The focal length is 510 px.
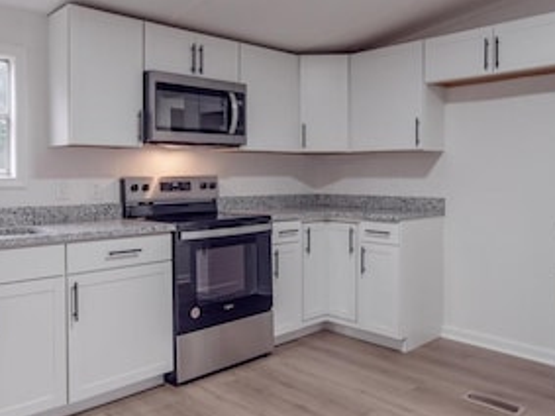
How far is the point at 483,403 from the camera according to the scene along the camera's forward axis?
9.76ft

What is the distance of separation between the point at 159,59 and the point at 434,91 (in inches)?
81.7

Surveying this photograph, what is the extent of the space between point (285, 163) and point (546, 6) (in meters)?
2.27

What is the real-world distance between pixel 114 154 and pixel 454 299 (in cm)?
279

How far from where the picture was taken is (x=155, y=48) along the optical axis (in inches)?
127

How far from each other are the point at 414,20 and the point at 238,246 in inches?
87.2

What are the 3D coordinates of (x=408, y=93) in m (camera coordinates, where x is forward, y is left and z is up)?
(3.85, -0.96, 0.87)

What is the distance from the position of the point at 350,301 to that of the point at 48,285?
7.45 ft

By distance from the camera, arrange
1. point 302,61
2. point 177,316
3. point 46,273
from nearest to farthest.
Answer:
point 46,273 < point 177,316 < point 302,61

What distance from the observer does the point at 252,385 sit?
10.2 feet

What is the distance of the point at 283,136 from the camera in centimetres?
410

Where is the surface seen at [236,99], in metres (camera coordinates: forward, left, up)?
(3.60, 0.31, 0.79)

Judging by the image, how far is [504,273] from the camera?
12.6 feet

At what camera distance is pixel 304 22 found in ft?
12.1

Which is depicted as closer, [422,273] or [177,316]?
[177,316]

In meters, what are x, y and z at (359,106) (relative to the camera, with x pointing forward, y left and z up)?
(4.12, -0.64, 0.83)

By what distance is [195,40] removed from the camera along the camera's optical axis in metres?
3.45

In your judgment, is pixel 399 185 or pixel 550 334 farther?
pixel 399 185

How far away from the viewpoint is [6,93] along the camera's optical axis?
2892 mm

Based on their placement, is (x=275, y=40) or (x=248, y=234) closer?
(x=248, y=234)

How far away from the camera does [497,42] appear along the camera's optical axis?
342cm

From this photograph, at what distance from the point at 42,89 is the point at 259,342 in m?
2.17

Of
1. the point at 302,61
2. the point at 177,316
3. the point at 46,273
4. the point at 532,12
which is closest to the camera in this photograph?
the point at 46,273
